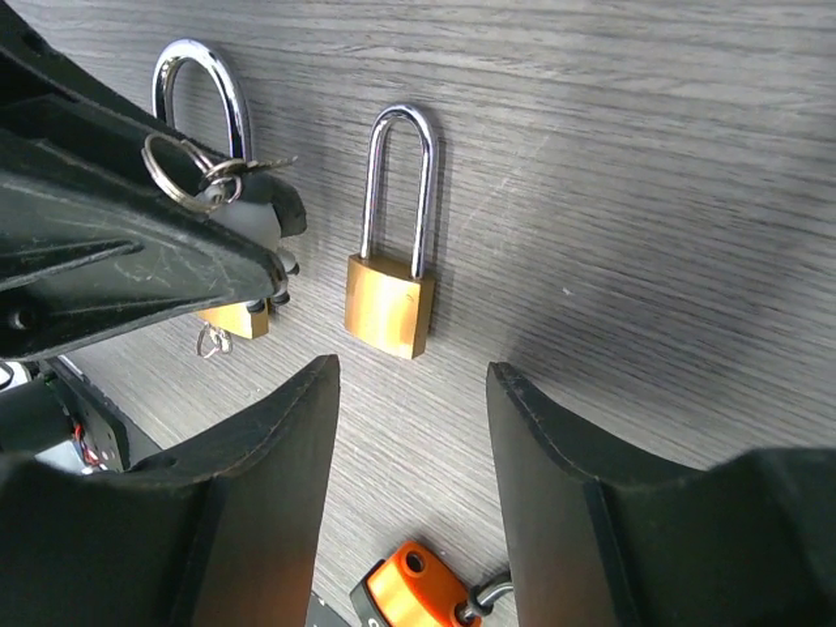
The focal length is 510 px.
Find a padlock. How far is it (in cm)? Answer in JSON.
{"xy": [391, 306], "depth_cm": 15.5}
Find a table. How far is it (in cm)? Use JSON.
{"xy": [655, 197], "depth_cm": 11.1}
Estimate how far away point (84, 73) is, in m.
0.139
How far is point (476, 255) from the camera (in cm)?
14.5
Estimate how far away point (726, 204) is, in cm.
10.3
